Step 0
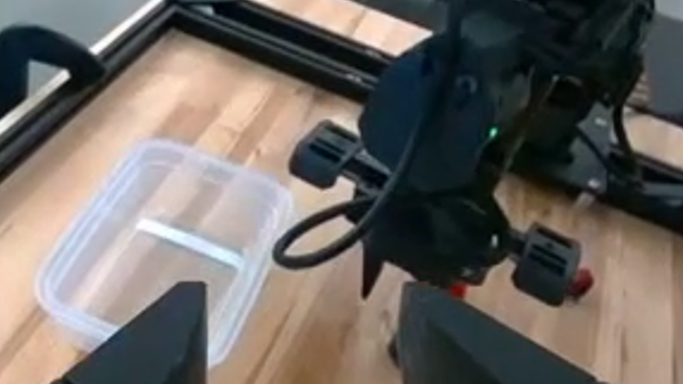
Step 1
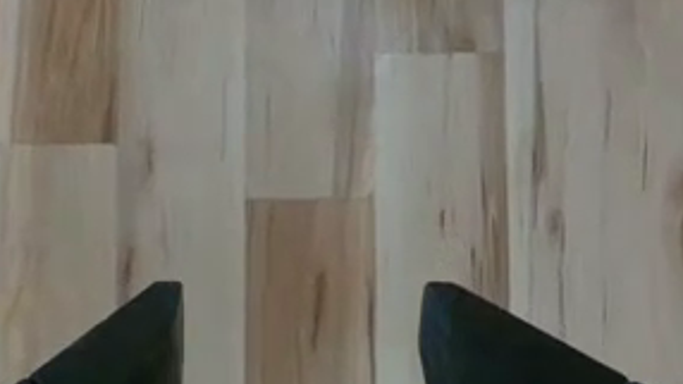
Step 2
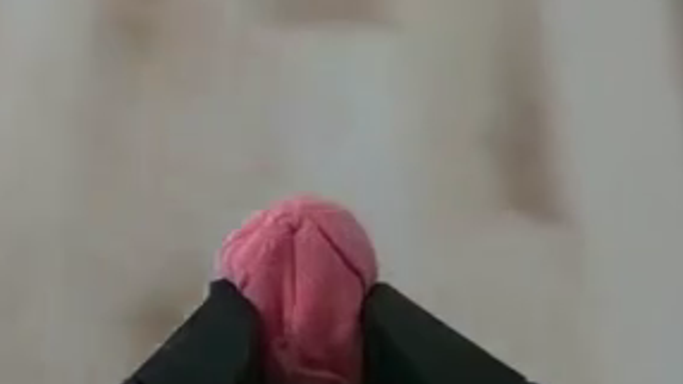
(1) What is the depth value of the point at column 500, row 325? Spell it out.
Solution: two hundred twenty millimetres
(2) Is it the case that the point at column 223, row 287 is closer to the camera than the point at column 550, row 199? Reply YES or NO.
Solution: YES
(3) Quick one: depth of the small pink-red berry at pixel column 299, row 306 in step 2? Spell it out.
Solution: ninety-six millimetres
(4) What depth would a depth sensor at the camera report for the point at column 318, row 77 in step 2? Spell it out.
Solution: two hundred thirty-eight millimetres
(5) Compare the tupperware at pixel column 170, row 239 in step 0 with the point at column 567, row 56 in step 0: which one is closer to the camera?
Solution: the point at column 567, row 56 in step 0
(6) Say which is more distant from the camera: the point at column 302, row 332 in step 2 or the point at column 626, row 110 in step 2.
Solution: the point at column 626, row 110 in step 2
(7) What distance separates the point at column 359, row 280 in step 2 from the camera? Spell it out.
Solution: one hundred one millimetres
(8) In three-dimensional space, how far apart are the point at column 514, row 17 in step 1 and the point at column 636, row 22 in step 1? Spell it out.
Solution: forty-one millimetres
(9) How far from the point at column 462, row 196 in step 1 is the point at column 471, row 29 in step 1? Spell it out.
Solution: fifty-eight millimetres
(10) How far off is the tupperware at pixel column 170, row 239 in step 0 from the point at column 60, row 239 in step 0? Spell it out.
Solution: seventy-nine millimetres
